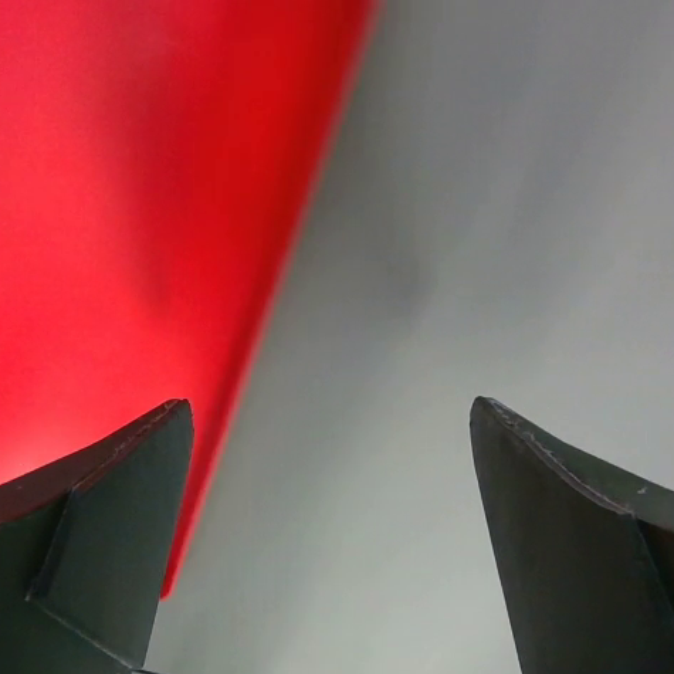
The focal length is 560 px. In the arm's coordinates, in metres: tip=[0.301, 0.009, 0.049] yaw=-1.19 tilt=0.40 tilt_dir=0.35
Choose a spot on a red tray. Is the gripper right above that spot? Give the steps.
Red tray: pixel (90, 169)
Where the gripper would land: (329, 353)
Gap right in the picture ≈ -0.065 m
Gap up in the picture ≈ 0.059 m
Picture right, in the arm's axes = (cos(yaw), sin(yaw)) = (cos(-1.19), sin(-1.19)) = (0.372, -0.928)
Picture up, in the arm's axes = (-sin(yaw), cos(yaw)) = (0.928, 0.372)
Move = gap right · picture right + gap up · picture up = -0.065 · (0.372, -0.928) + 0.059 · (0.928, 0.372) = (0.031, 0.082) m
Goal = tip + move = (0.301, 0.009) + (0.031, 0.082) = (0.332, 0.091) m
Distance to move = √(0.031² + 0.082²) = 0.088 m
Lined up (within 0.02 m)? 0.088 ≥ 0.02, so no
